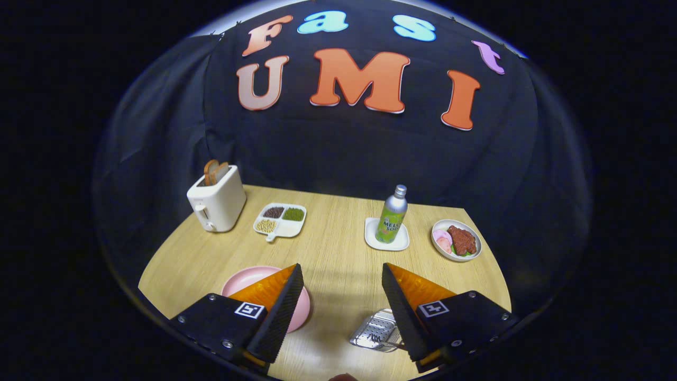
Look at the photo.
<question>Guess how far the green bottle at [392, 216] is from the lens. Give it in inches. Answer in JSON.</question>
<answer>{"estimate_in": 16.3}</answer>
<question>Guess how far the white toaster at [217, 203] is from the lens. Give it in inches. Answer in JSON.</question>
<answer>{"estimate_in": 15.4}</answer>
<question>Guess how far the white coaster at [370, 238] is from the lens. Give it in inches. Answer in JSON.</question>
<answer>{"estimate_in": 19.6}</answer>
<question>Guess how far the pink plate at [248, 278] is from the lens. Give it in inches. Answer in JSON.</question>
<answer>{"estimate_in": 12.6}</answer>
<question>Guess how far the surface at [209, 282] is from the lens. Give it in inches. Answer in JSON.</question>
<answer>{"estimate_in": 11.2}</answer>
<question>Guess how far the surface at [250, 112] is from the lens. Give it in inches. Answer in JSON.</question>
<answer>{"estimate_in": 24.5}</answer>
